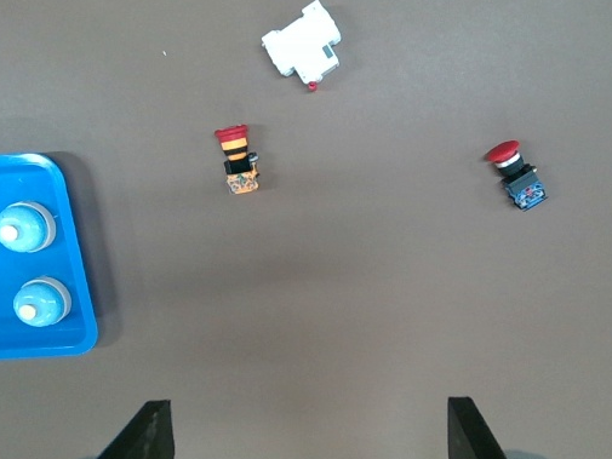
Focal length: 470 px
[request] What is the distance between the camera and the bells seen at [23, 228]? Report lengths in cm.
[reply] 58.1
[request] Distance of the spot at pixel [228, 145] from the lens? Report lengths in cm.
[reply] 54.6
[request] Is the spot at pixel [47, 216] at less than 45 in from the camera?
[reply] yes
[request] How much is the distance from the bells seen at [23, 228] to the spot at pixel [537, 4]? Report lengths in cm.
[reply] 64.7
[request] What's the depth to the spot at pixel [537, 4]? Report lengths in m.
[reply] 0.502
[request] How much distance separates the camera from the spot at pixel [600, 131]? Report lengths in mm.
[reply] 525
